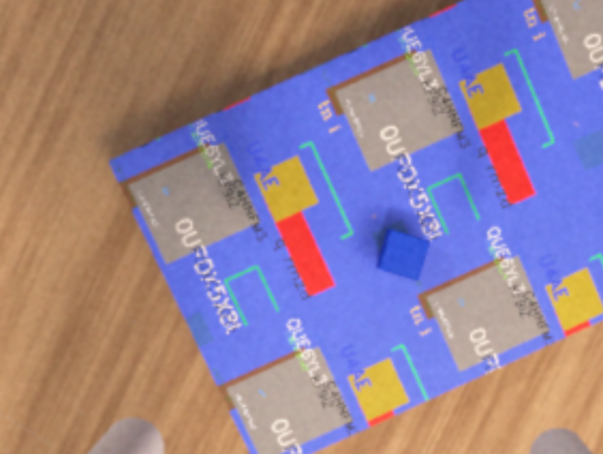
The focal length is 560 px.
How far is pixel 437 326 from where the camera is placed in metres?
0.234

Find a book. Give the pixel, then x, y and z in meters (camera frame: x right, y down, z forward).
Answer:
[437, 155], at (0.058, -0.029, 0.237)

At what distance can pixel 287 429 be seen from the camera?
0.780 ft

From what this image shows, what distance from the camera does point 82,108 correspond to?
273 millimetres

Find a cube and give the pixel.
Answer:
[403, 253]

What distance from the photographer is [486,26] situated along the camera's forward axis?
237mm

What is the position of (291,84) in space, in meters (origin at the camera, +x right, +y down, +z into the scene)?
(-0.002, -0.057, 0.242)

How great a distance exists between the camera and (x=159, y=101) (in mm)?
270

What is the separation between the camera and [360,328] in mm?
237

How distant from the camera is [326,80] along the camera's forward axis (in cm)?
24.1

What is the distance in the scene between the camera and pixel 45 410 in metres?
0.270
